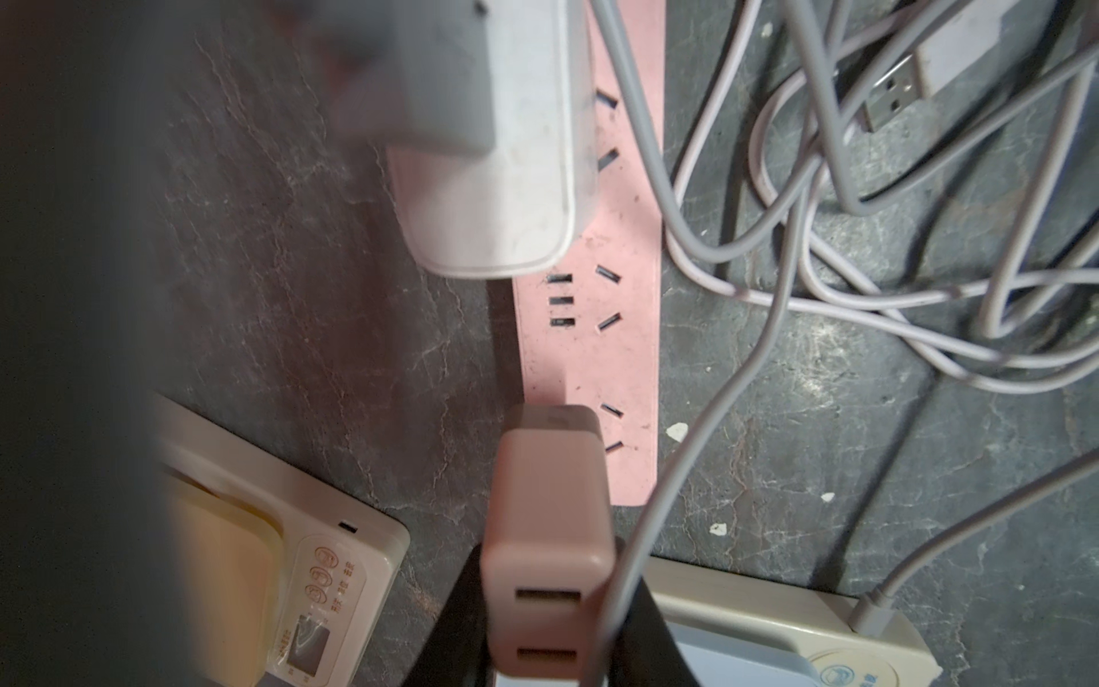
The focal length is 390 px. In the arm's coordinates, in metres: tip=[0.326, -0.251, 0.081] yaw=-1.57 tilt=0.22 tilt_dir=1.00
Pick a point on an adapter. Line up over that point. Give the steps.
Adapter: at (547, 494)
Where the gripper would land: (545, 559)
Gap right in the picture ≈ 0.002 m
Gap up in the picture ≈ 0.025 m
Picture right, in the arm's axes = (cos(yaw), sin(yaw)) = (cos(-1.57), sin(-1.57)) = (0.001, -1.000)
Picture up, in the arm's axes = (-sin(yaw), cos(yaw)) = (1.000, 0.001)
Move = gap right × picture right + gap up × picture up = 0.002 × (0.001, -1.000) + 0.025 × (1.000, 0.001) = (0.025, -0.002) m
Target = tip + move = (0.326, -0.251) + (0.025, -0.002) = (0.351, -0.253) m
Distance to move = √(0.025² + (-0.002)²) = 0.025 m
Already lined up (within 0.02 m)? 0.025 ≥ 0.02, so no
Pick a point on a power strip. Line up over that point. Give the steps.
Power strip: at (630, 356)
Where the gripper would land: (545, 559)
Gap right in the picture ≈ 0.019 m
Gap up in the picture ≈ 0.034 m
Picture right, in the arm's axes = (cos(yaw), sin(yaw)) = (cos(-1.57), sin(-1.57)) = (0.001, -1.000)
Picture up, in the arm's axes = (-sin(yaw), cos(yaw)) = (1.000, 0.001)
Move = gap right × picture right + gap up × picture up = 0.019 × (0.001, -1.000) + 0.034 × (1.000, 0.001) = (0.034, -0.019) m
Target = tip + move = (0.326, -0.251) + (0.034, -0.019) = (0.360, -0.270) m
Distance to move = √(0.034² + (-0.019)²) = 0.039 m
Already lined up (within 0.02 m)? 0.039 ≥ 0.02, so no
